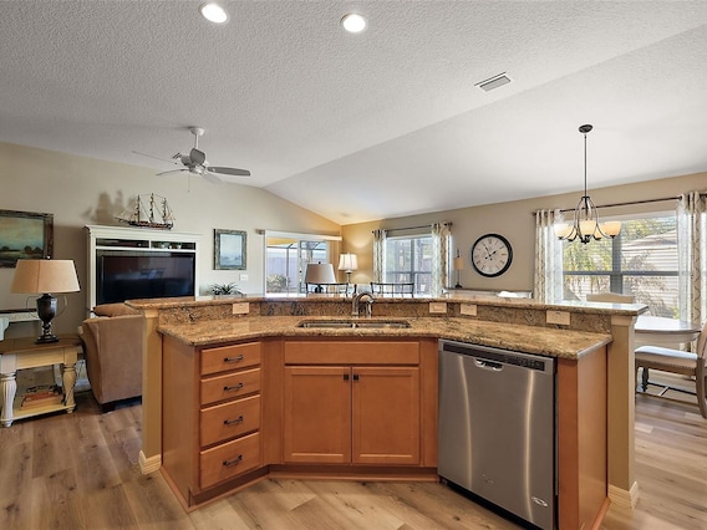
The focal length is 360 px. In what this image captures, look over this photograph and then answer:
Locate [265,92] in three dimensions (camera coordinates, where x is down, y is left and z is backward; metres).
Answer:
(-1.58, 0.80, -3.28)

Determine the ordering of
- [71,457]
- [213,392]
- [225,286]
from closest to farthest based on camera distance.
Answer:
[213,392], [71,457], [225,286]

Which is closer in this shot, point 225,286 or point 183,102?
point 183,102

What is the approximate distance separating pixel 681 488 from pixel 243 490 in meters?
2.54

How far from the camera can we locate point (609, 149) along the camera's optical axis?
12.8 ft

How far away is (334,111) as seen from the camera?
3667 millimetres

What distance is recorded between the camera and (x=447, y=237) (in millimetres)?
6435

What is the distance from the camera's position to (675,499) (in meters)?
1.95

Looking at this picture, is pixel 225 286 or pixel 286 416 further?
pixel 225 286

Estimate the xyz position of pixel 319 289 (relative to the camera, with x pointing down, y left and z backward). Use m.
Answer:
(0.41, 0.57, -6.00)

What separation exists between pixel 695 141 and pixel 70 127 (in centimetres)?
680

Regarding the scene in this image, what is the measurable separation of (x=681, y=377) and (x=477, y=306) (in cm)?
352

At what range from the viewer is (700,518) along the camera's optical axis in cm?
181

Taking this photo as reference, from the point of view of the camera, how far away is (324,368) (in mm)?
2105

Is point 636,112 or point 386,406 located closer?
point 386,406

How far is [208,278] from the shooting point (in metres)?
6.61

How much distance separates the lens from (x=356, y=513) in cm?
186

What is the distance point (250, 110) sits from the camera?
3.66m

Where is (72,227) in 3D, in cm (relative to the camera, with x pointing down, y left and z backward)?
(-56, 415, -531)

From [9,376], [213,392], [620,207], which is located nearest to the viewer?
[213,392]

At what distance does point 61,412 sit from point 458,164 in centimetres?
510

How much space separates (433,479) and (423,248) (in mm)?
5375

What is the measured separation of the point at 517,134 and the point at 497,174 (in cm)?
104
